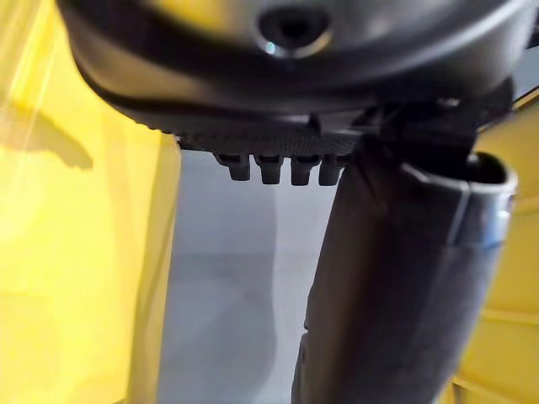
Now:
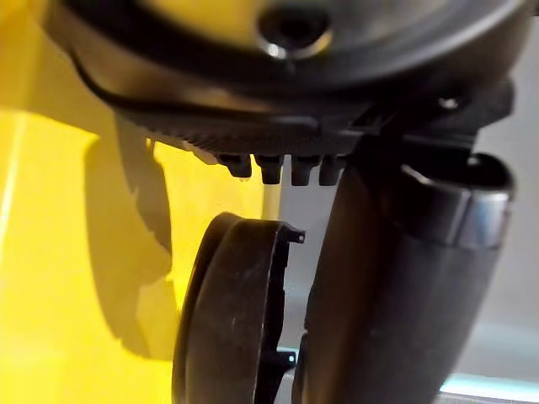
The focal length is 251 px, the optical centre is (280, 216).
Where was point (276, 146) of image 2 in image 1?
on the gripper
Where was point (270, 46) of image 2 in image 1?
moved
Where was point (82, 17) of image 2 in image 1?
on the gripper
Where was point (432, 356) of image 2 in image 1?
on the gripper
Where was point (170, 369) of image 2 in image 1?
out of view
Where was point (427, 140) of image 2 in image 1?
on the gripper
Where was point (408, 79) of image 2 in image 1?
on the gripper
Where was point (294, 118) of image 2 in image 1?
on the gripper
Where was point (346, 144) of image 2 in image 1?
on the gripper
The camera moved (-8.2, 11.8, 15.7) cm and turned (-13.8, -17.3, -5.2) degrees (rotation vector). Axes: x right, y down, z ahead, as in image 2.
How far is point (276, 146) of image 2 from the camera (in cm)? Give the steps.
Same point in image 1: it moves with the camera, so can't triangulate
Depth: about 6.9 cm
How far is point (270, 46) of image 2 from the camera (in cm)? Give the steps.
Same point in image 1: it moved, so can't triangulate
Depth: about 4.2 cm
